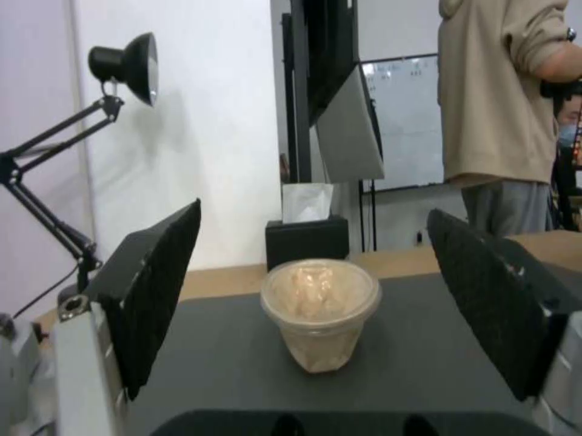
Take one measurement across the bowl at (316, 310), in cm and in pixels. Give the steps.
Real span: about 14.3 cm
Edge pixels: (263, 282), (360, 333)
Span in the image = sqrt((360 - 263)^2 + (333 - 282)^2) = 110 px
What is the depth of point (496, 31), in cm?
104.3
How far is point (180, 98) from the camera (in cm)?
82.6
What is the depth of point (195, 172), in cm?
84.0
